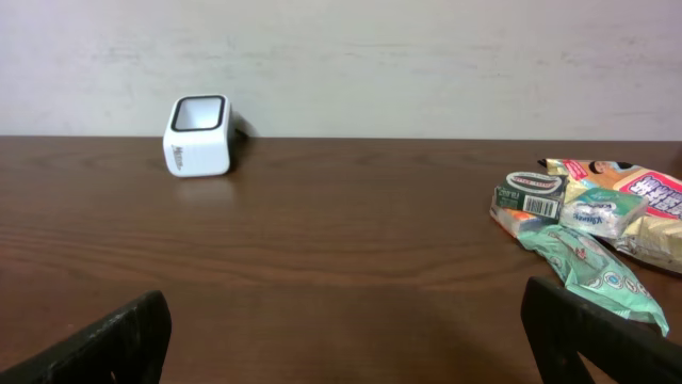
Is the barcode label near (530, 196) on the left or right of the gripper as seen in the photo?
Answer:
right
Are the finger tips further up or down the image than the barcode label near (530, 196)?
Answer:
down
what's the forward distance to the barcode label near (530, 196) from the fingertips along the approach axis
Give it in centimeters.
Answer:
25.9 cm
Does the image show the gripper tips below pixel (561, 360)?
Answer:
no
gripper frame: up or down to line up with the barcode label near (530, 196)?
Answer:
down
